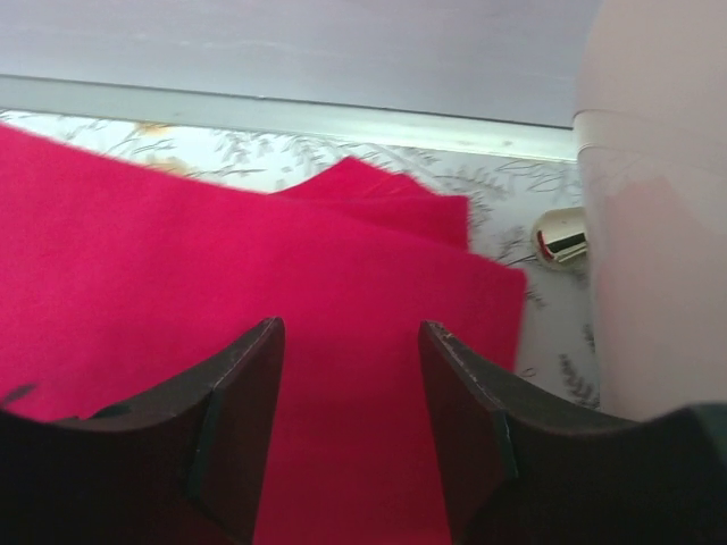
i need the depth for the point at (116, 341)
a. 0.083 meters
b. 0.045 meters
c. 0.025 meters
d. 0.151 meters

d

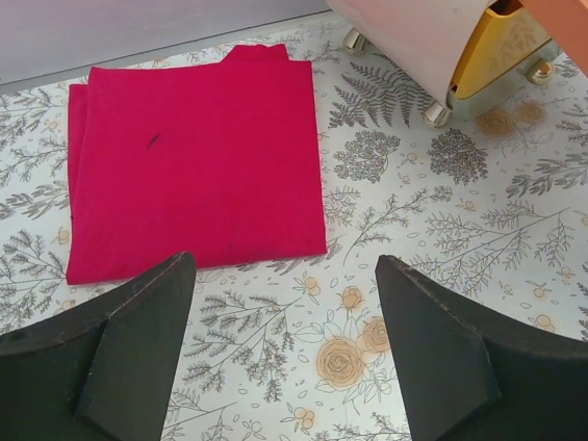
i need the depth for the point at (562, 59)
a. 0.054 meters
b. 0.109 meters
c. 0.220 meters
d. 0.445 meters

d

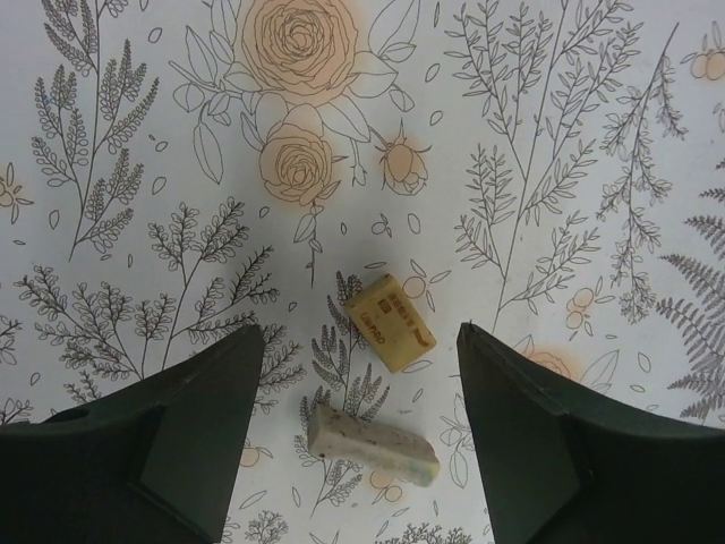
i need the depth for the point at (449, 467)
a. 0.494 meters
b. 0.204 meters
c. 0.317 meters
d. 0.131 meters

b

